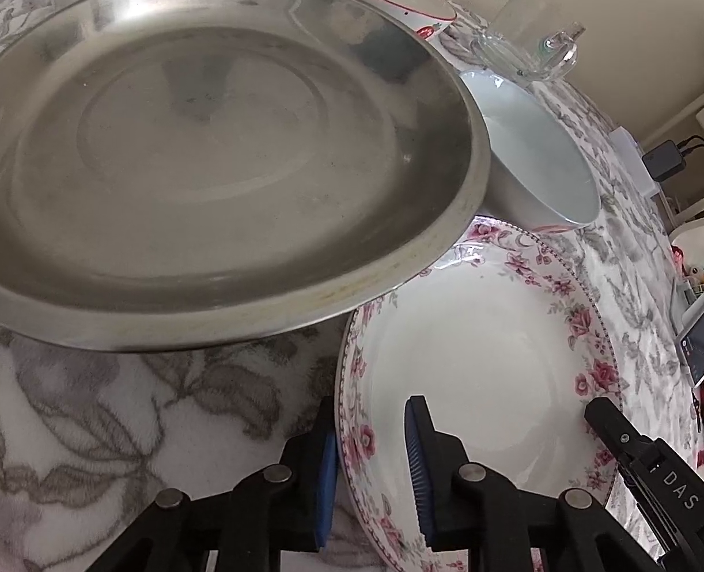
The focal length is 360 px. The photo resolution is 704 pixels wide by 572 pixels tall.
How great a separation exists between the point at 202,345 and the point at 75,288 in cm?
5.4

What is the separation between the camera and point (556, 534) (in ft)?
0.176

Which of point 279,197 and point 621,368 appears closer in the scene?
point 279,197

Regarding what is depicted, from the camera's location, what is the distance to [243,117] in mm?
134

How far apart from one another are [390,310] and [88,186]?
128 mm

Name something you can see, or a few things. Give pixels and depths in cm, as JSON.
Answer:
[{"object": "large steel dish", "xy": [197, 150], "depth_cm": 12.1}]

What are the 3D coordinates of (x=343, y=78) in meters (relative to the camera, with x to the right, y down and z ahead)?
(-0.006, -0.112, 0.167)

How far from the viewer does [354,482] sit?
96 millimetres

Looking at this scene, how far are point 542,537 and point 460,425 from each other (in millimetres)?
87

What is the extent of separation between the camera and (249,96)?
5.55 inches

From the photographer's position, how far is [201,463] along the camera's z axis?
0.104 meters

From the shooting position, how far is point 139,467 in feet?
0.312

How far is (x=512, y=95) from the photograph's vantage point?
0.196 metres

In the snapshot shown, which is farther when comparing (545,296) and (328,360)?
(545,296)

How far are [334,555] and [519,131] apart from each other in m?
0.261

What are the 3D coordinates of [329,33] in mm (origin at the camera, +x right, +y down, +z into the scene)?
(-15, -149, 169)

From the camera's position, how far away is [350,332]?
11.3cm

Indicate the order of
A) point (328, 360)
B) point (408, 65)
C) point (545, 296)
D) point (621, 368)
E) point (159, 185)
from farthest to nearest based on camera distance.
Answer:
point (621, 368) > point (545, 296) > point (408, 65) > point (328, 360) > point (159, 185)
